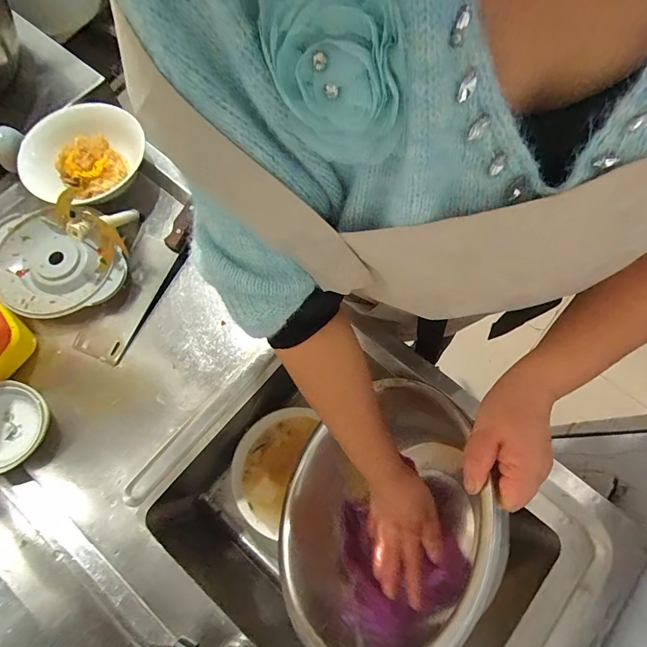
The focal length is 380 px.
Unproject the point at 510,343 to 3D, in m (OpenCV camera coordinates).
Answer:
(0.295, 0.033, 0.585)

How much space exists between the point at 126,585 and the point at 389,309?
430mm

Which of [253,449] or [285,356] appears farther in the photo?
[253,449]

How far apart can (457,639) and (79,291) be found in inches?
22.40

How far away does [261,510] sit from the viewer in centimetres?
56.7

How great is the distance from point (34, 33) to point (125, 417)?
0.643 m

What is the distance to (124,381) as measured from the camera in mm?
503

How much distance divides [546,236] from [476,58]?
0.098 metres

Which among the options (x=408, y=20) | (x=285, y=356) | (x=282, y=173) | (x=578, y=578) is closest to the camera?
(x=408, y=20)

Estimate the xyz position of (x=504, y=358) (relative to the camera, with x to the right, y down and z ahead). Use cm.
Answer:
(28.4, 5.5, 58.4)

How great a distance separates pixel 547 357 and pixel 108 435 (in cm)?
49.3

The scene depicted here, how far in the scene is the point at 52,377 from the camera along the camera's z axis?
1.666 ft

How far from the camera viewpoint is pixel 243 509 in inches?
22.16

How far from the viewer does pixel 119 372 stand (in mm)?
507

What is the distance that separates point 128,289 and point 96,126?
0.842ft

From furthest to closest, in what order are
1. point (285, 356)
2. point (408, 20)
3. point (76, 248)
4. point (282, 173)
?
point (76, 248) > point (285, 356) > point (282, 173) > point (408, 20)

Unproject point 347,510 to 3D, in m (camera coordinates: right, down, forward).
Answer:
(0.032, 0.247, 0.488)

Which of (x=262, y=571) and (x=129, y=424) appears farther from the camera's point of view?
(x=262, y=571)

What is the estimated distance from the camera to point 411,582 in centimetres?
39.0

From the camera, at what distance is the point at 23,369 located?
50.4cm

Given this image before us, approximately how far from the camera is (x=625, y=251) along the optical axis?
22.7cm

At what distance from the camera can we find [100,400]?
1.623 ft

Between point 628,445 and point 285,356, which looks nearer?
point 285,356
